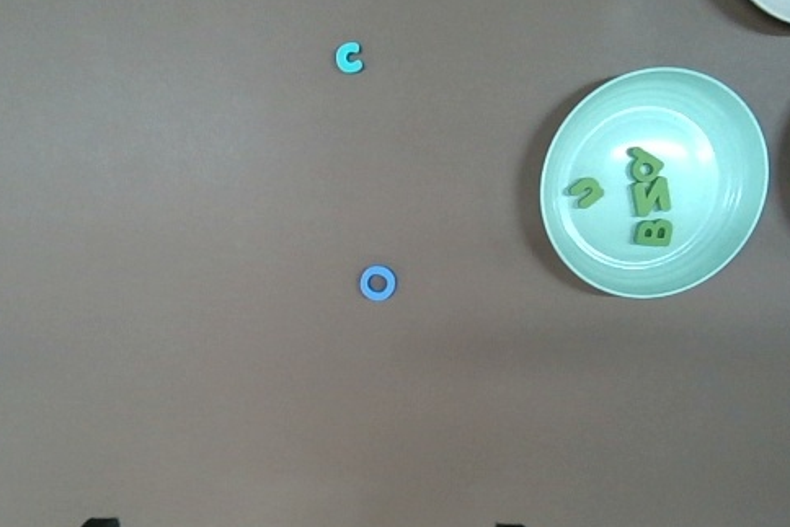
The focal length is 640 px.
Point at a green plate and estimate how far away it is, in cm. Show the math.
Location: (656, 162)
Edges: (569, 267), (738, 97)
Size in pixels = sqrt((738 - 569)**2 + (267 - 97)**2) = 240 px
Real size ~ 20.0 cm
Depth = focal length * real size / size in pixels = 640 * 20.0 / 240 = 53.3 cm
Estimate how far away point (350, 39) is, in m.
0.554
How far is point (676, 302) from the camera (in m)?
0.597
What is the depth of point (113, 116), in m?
0.573
